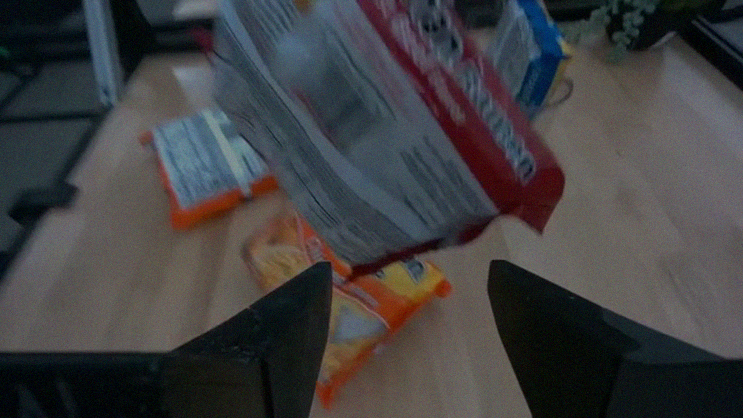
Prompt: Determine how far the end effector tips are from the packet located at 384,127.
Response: 4.4 centimetres.

